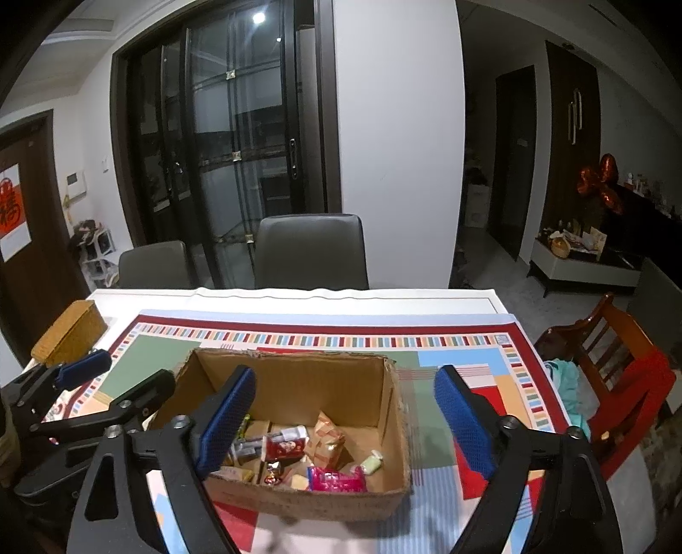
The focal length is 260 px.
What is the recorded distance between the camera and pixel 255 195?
1.378m

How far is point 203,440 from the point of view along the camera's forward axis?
70 mm

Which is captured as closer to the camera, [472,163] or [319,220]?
[319,220]

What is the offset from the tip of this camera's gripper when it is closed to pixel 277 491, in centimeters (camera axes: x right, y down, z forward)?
(-4.9, 10.4, 1.4)

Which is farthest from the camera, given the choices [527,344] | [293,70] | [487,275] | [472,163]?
[472,163]

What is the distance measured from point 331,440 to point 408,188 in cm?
117.3

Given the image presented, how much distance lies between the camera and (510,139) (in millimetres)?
2240

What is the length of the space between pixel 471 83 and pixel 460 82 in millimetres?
2727

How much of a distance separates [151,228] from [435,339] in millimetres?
2123

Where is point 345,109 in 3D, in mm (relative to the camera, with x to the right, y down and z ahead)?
(2, -841, 989)

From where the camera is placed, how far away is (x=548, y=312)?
1630mm

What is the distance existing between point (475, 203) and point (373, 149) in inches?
97.71

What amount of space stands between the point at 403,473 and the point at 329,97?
1.312 m

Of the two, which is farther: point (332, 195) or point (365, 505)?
point (332, 195)

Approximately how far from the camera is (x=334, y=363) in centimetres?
27.2

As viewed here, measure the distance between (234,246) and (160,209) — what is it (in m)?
0.859

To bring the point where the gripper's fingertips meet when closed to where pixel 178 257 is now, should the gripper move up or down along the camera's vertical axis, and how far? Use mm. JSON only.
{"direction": "up", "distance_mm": 158}

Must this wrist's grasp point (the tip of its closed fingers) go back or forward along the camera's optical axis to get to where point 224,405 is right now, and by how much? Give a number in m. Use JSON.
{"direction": "back", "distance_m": 0.039}

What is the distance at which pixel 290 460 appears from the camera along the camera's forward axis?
0.289 meters

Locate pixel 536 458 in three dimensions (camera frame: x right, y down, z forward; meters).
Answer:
(0.068, 0.058, 0.061)

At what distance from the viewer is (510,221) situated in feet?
8.178

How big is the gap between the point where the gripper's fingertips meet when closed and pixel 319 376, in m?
0.166

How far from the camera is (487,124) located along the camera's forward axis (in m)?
2.479

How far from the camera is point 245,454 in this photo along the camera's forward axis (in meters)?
0.275

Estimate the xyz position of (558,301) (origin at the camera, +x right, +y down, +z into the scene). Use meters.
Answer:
(1.857, 0.066, 1.739)

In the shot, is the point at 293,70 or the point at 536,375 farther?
the point at 293,70

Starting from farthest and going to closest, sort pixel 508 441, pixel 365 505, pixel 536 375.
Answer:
1. pixel 536 375
2. pixel 365 505
3. pixel 508 441
